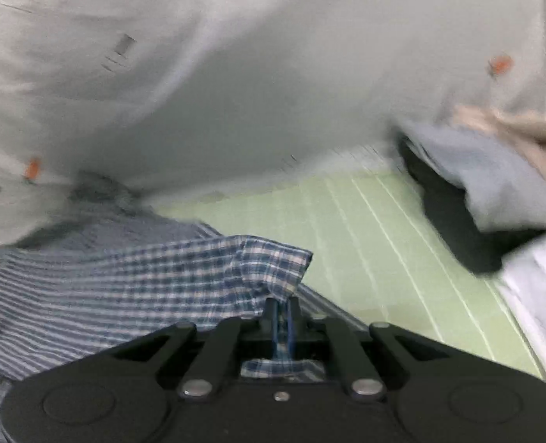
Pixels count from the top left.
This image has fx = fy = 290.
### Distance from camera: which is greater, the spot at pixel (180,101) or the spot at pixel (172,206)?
The spot at pixel (172,206).

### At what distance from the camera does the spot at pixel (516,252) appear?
Roughly 22.5 cm.

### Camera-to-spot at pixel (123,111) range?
Roughly 34.6 cm.

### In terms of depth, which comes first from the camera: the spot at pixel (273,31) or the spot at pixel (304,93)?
The spot at pixel (273,31).

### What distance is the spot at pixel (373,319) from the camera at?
Roughly 23.8 cm.

